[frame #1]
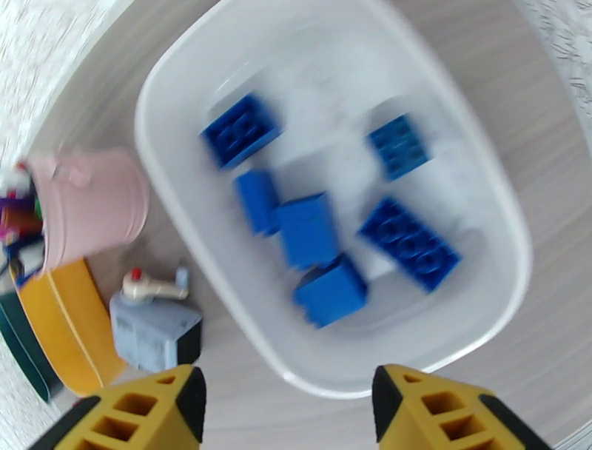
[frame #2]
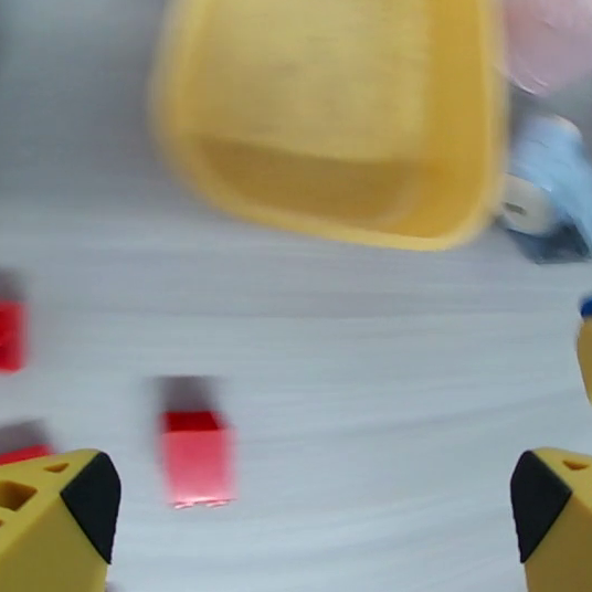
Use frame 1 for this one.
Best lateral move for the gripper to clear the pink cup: right.
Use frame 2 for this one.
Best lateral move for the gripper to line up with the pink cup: right.
